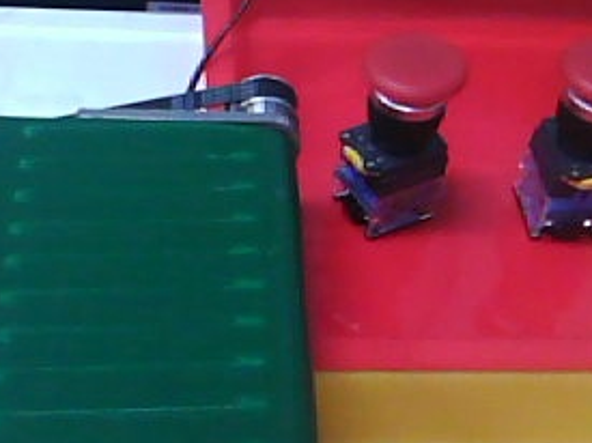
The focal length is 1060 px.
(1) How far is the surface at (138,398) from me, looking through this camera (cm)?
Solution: Roughly 29.1 cm.
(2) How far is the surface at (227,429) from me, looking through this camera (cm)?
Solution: Roughly 28.7 cm.
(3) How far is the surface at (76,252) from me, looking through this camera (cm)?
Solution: Roughly 32.7 cm.
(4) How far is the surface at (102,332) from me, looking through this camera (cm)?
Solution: Roughly 30.6 cm.
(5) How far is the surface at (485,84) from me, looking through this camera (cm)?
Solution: Roughly 51.9 cm.
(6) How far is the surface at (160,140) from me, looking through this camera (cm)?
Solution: Roughly 36.6 cm.
